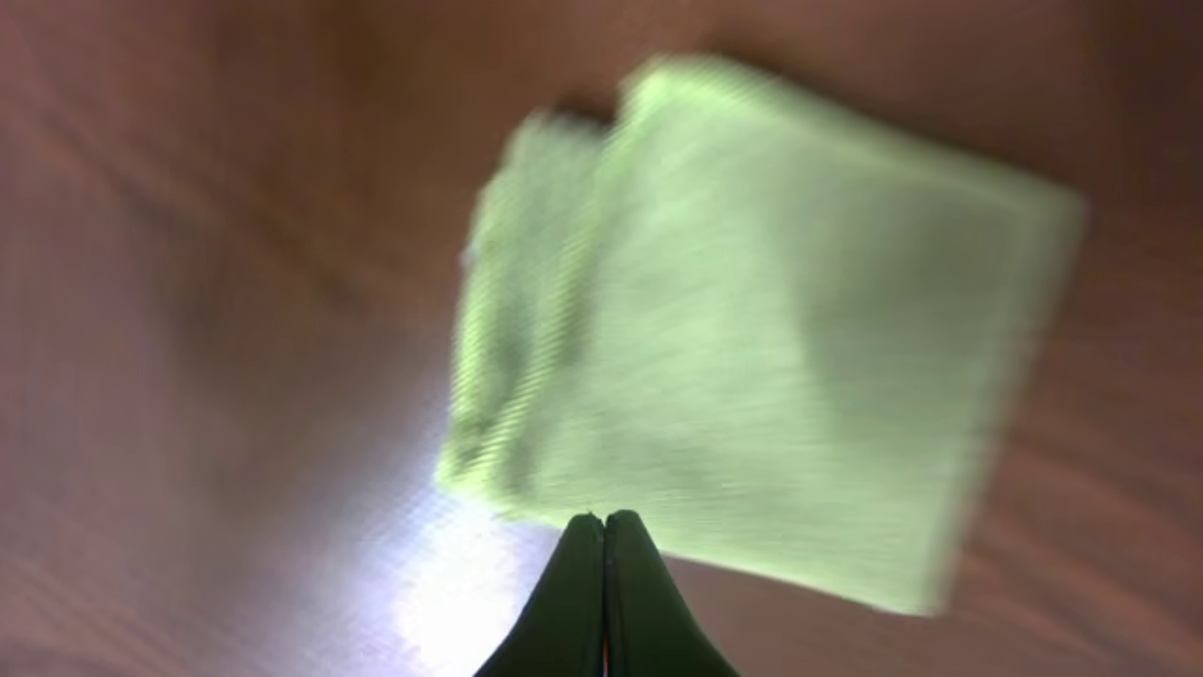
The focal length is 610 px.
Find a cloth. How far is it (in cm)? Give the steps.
Location: (765, 273)
Opposite edges: (472, 233), (996, 430)
Apparent span = √((996 − 472)² + (430 − 233)²) = 560 px
True span ≈ 18.2 cm
Depth = focal length × true span ÷ apparent span = 610 × 18.2 ÷ 560 = 19.8 cm
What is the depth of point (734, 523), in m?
0.21
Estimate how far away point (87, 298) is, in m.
0.24
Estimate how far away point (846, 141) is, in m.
0.19
